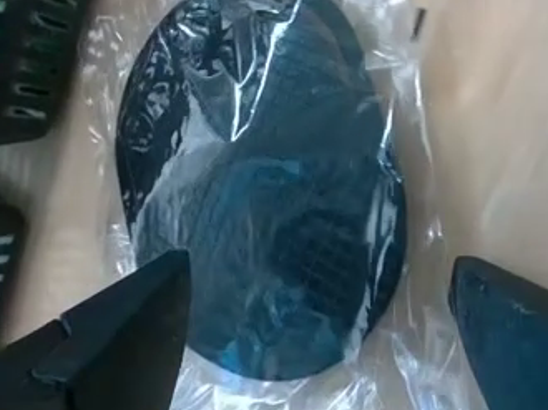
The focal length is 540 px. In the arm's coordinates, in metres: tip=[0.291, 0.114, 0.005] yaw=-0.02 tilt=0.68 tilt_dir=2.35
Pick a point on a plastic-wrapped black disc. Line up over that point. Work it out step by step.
Plastic-wrapped black disc: pixel (258, 206)
Where the gripper would land: (325, 287)
Gap right in the picture: about -0.012 m
Gap up in the picture: about 0.017 m
Picture right, in the arm's axes = (cos(yaw), sin(yaw)) = (cos(-0.02), sin(-0.02)) = (1.000, -0.020)
Picture up, in the arm's axes = (-sin(yaw), cos(yaw)) = (0.020, 1.000)
Move = gap right * picture right + gap up * picture up = -0.012 * (1.000, -0.020) + 0.017 * (0.020, 1.000) = (-0.012, 0.017) m
Goal = tip + move = (0.291, 0.114) + (-0.012, 0.017) = (0.279, 0.131) m
Length of the move = sqrt((-0.012)^2 + 0.017^2) = 0.021 m
Lined up already (within 0.02 m)? 0.021 >= 0.02, so no
